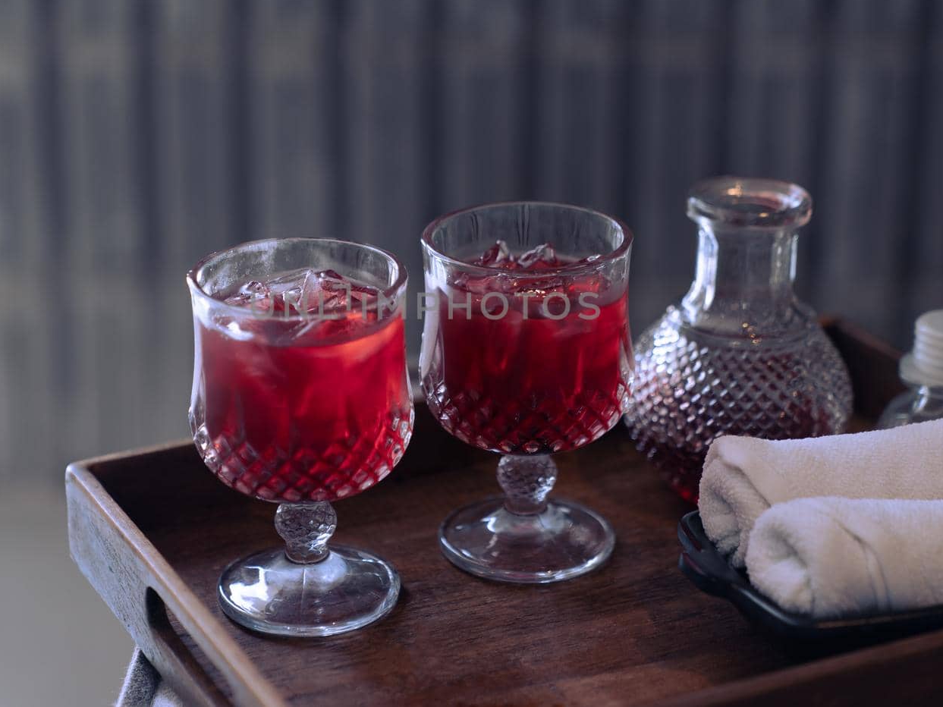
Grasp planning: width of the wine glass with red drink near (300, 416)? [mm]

84 millimeters

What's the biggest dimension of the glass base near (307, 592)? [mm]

70 millimeters

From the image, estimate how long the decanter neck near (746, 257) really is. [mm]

67 millimeters

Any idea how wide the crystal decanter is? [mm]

81 millimeters

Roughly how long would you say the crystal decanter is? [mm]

139 millimeters

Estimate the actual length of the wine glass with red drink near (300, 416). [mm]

151 millimeters

